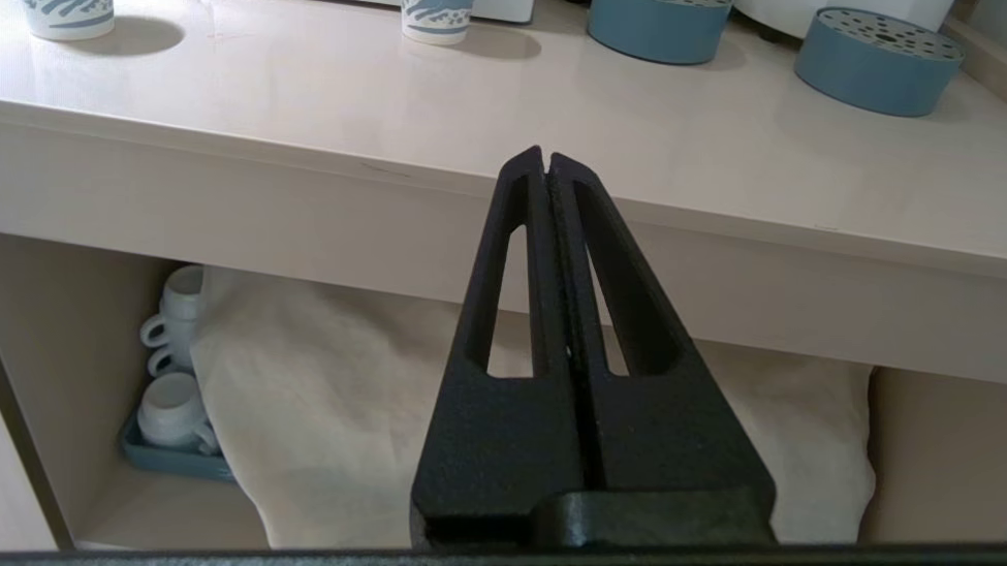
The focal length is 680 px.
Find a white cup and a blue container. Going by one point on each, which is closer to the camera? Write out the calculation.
White cup: pixel (172, 414), depth ≈ 69.6 cm
Blue container: pixel (875, 61), depth ≈ 52.8 cm
Compare the depths: 52.8 < 69.6
Closer: blue container
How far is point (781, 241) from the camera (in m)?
0.387
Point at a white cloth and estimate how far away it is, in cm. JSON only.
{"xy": [319, 355], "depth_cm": 66.9}
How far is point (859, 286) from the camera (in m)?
0.405
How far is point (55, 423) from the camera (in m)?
0.588
